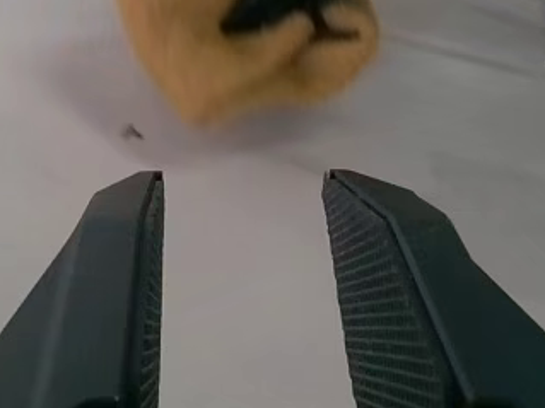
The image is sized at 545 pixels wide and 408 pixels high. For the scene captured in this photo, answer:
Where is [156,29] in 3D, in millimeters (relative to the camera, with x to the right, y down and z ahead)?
(-40, -60, 228)

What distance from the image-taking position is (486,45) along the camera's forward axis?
1.047 feet

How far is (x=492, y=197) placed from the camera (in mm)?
258

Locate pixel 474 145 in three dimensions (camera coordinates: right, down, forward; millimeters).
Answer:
(77, -23, 274)

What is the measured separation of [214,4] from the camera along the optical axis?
0.774 feet

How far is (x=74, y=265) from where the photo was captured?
0.070 m

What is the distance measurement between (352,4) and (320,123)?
1.84 inches

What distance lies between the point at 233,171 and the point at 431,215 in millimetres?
163

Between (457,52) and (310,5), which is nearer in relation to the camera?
(310,5)

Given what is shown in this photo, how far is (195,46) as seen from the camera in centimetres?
23.2

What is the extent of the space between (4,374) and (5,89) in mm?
208

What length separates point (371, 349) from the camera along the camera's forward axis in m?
0.082

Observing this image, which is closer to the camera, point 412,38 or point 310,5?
point 310,5

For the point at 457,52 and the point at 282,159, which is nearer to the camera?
the point at 282,159

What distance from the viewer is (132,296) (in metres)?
0.066

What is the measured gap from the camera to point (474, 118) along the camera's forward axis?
28.4cm

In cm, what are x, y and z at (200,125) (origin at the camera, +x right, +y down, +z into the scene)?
(-2.7, -3.0, 25.3)

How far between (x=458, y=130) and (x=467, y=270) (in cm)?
21.3

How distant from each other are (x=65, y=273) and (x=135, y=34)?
175 mm

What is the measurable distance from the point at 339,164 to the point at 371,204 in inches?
6.63

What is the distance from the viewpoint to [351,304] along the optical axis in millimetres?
91
